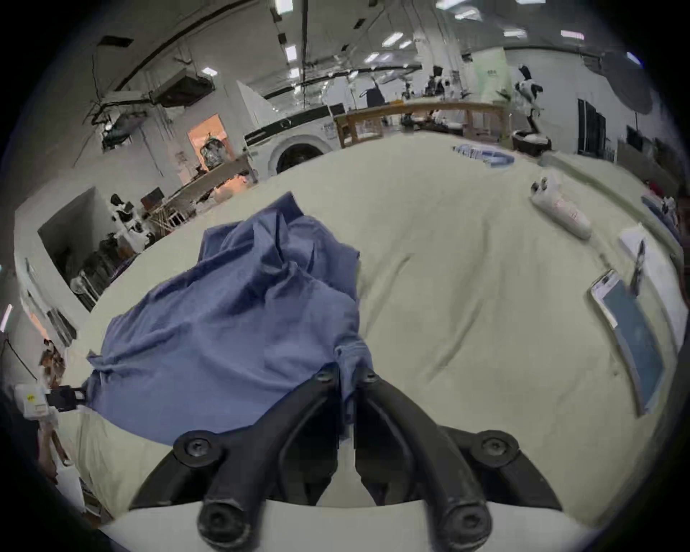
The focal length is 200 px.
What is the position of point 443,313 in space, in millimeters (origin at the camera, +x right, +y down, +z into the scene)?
(79, 30, 150)

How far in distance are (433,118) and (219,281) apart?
15.199 feet

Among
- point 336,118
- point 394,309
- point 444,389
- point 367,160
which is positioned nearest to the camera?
point 444,389

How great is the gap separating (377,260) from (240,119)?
6644mm

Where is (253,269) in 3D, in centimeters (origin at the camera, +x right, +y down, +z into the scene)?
(-9.7, -0.7, 20.5)

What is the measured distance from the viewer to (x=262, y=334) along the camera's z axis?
0.519ft

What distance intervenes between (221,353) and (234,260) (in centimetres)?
18.7

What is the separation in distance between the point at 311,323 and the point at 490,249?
0.19 meters

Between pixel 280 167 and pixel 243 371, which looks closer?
pixel 243 371

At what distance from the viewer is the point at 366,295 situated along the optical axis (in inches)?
7.36

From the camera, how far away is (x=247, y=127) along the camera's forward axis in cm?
437.6

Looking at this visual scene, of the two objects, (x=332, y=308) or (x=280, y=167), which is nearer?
(x=332, y=308)

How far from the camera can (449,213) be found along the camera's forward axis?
0.795 ft

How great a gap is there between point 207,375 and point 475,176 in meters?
0.50

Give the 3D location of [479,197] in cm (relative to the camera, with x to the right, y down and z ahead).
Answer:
(20.7, -12.1, 25.5)

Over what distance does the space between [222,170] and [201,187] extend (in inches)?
9.13

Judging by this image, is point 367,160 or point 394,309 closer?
point 394,309

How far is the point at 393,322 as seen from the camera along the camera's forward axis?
15.9cm

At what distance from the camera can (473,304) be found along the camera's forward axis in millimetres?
145

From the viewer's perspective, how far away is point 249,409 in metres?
0.11

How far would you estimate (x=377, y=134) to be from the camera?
2055 millimetres

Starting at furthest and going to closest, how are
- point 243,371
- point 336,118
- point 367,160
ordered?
1. point 336,118
2. point 367,160
3. point 243,371

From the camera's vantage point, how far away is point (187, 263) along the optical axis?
384 millimetres
